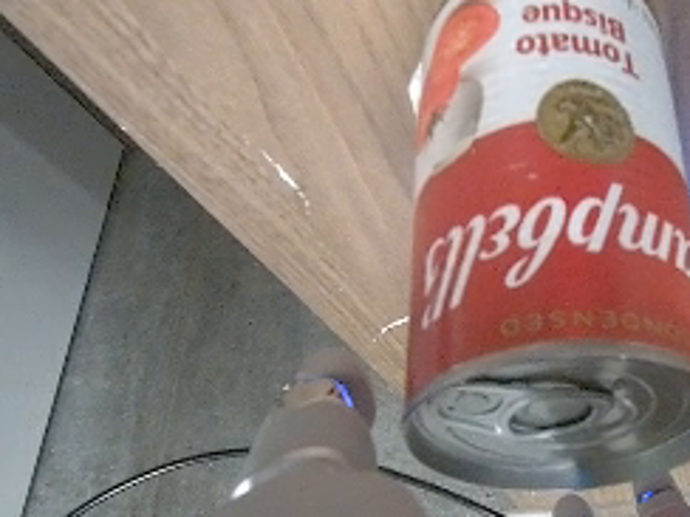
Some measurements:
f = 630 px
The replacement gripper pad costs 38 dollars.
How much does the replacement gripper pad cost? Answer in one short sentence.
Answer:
The replacement gripper pad costs 38 dollars.
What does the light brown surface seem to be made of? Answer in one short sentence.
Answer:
It seems to be made of wood or a wood-look material.
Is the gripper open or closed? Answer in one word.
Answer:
Open
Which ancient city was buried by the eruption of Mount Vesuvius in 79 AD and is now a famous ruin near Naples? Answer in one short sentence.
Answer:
The city was Pompeii.
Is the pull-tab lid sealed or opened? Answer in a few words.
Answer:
Still sealed
Looking at this photo, is the soup can at column 561, row 218 or the point at column 120, row 309 farther from where the picture was taken?
Answer:
point at column 120, row 309
